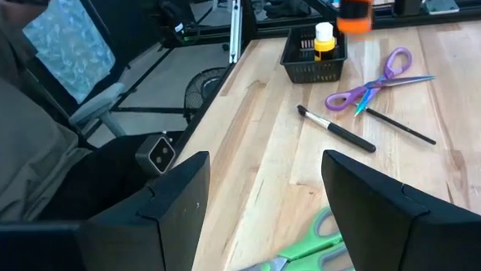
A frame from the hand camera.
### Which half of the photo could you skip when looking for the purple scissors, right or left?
left

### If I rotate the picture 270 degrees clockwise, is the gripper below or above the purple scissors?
below

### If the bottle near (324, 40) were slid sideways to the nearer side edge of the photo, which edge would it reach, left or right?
right

